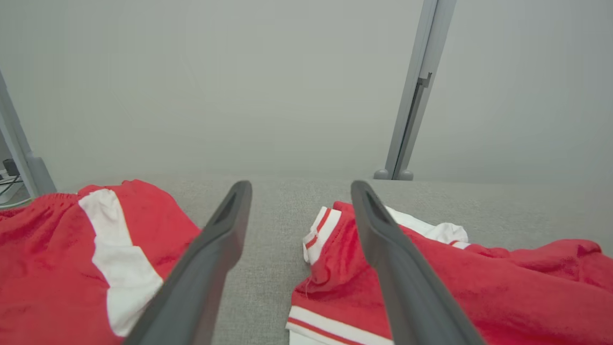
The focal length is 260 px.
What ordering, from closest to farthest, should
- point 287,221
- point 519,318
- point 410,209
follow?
1. point 519,318
2. point 287,221
3. point 410,209

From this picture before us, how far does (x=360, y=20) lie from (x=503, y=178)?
0.604 m

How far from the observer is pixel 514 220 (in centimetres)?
33.6

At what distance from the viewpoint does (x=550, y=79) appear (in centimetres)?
61.0

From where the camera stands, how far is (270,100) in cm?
62.1

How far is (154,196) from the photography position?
0.277 m

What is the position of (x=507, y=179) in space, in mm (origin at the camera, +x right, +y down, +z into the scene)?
(584, 20, 742)

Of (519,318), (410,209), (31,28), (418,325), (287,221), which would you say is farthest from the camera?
(31,28)

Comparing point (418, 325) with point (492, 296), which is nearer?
point (418, 325)

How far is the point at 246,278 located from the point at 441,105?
0.617 meters

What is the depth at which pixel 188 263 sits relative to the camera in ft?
0.226

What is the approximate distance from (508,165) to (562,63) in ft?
0.916

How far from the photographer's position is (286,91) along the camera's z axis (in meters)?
0.613

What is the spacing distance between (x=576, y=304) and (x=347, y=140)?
1.751ft

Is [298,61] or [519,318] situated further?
[298,61]

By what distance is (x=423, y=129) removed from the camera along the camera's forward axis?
668 millimetres

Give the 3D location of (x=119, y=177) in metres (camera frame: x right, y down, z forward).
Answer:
(-0.511, 0.013, 0.707)

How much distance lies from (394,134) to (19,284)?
2.256 feet

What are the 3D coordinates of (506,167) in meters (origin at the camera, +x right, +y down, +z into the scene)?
(0.568, -0.013, 0.728)

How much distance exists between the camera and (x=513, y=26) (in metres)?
0.553

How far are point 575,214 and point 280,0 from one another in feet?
2.060

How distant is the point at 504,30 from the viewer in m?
0.556
